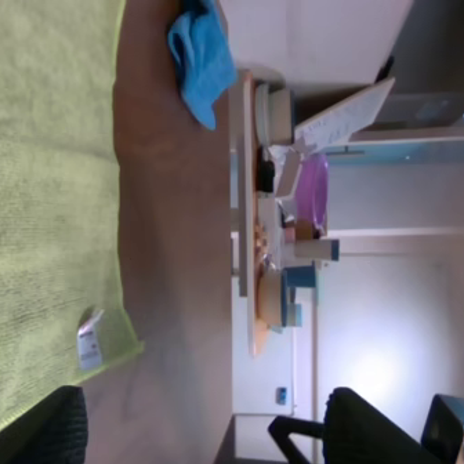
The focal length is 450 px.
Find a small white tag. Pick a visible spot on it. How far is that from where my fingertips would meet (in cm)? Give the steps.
Where the fingertips would meet: at (196, 407), depth ≈ 9.5 cm
Small white tag: at (89, 340), depth ≈ 29.0 cm
Ahead = object depth - fingertip depth = 29.0 - 9.5 = 19.5 cm
Right of the fingertips ≈ -7.2 cm
Down from the fingertips ≈ 2.6 cm
Straight-line distance = √(ahead² + right² + down²) = √(19.5² + (-7.2)² + 2.6²) = 20.9 cm
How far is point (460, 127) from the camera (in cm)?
212.1
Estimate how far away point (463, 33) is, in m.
1.211
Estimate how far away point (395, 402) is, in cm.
321.0
